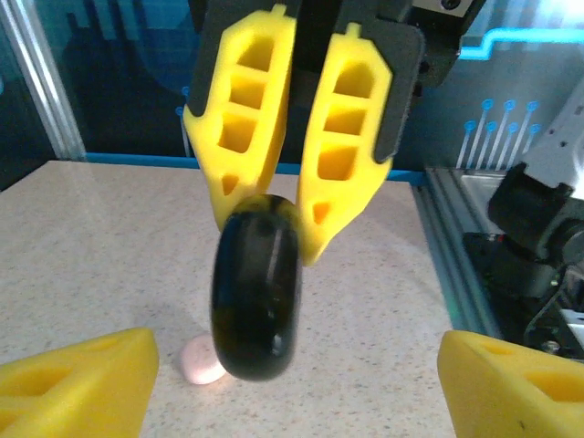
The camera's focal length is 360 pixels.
Between point (136, 252) and the pink case near (203, 359), the one that lies farther from the camera is point (136, 252).
The z-distance from the camera to point (535, 116) is 0.602 meters.
Comparing point (302, 201) and point (484, 99), the more distant object is point (484, 99).
Point (78, 83) has a depth from the camera of 0.675 meters.
The distance from the camera to point (383, 255) is 0.474 meters.
In this image, the depth of point (459, 108) is roughly 0.612 meters.
